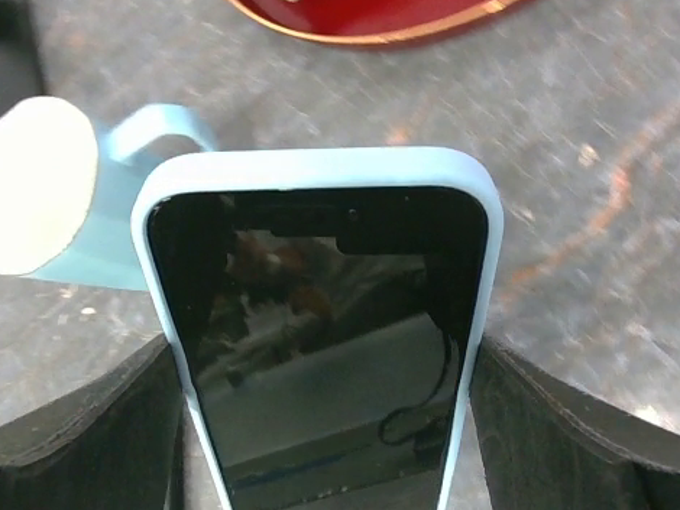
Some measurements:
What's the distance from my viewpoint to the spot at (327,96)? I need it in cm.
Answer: 33 centimetres
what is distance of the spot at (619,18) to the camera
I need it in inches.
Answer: 11 inches
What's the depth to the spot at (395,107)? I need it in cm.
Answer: 31 centimetres
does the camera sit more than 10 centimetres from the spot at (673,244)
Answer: yes
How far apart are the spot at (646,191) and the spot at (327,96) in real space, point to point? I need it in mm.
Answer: 177 millimetres
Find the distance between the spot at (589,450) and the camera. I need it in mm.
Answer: 78 millimetres
